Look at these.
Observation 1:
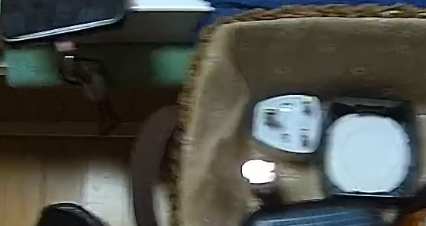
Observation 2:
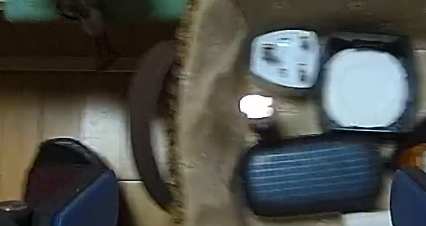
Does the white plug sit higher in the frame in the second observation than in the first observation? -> yes
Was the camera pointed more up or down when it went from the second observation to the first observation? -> up
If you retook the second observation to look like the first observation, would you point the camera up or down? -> up
